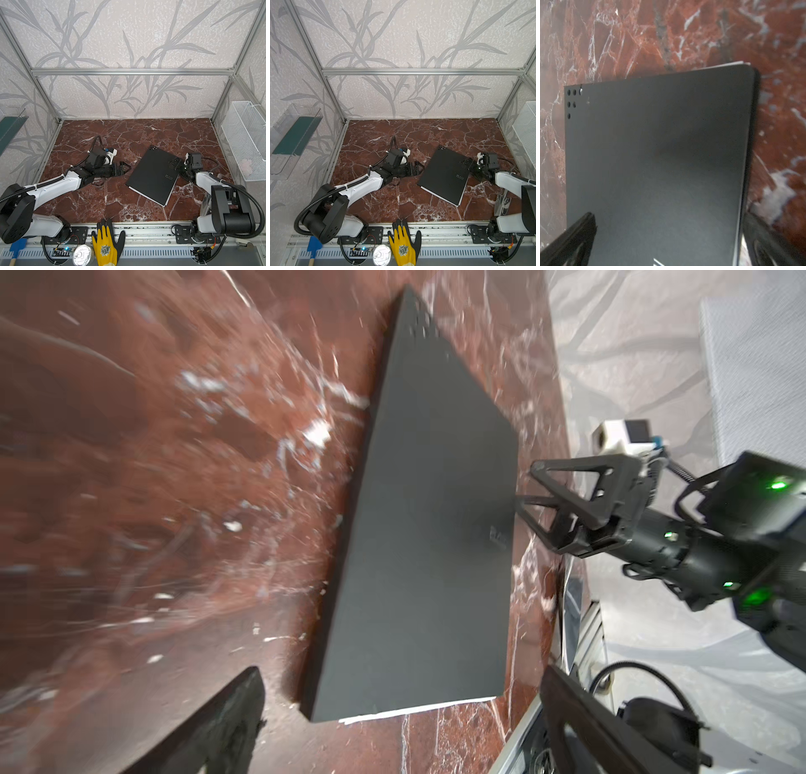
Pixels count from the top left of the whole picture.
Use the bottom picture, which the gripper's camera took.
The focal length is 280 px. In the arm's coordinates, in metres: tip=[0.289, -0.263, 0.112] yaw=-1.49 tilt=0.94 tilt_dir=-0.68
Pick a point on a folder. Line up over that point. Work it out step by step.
Folder: pixel (428, 554)
Going straight down, the gripper lands at: (283, 636)
Offset right in the picture ~ 0.113 m
Offset up in the picture ~ 0.047 m
Picture right, in the arm's axes = (cos(yaw), sin(yaw)) = (cos(-1.49), sin(-1.49)) = (0.081, -0.997)
Picture up, in the arm's axes = (-sin(yaw), cos(yaw)) = (0.997, 0.081)
Move = offset right * picture right + offset up * picture up = 0.113 * (0.081, -0.997) + 0.047 * (0.997, 0.081) = (0.056, -0.109) m
Target = tip + move = (0.289, -0.263) + (0.056, -0.109) = (0.345, -0.372) m
Length of the move = sqrt(0.056**2 + (-0.109)**2) = 0.123 m
Lined up already (within 0.02 m)? 0.123 >= 0.02, so no
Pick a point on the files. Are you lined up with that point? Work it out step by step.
Files: pixel (411, 705)
Going straight down, the gripper lands at: (283, 636)
Offset right in the picture ~ 0.094 m
Offset up in the picture ~ -0.060 m
Picture right, in the arm's axes = (cos(yaw), sin(yaw)) = (cos(-1.49), sin(-1.49)) = (0.081, -0.997)
Picture up, in the arm's axes = (-sin(yaw), cos(yaw)) = (0.997, 0.081)
Move = offset right * picture right + offset up * picture up = 0.094 * (0.081, -0.997) + (-0.060) * (0.997, 0.081) = (-0.052, -0.099) m
Target = tip + move = (0.289, -0.263) + (-0.052, -0.099) = (0.237, -0.362) m
Length of the move = sqrt((-0.052)**2 + (-0.099)**2) = 0.112 m
Lined up (within 0.02 m)? 0.112 >= 0.02, so no
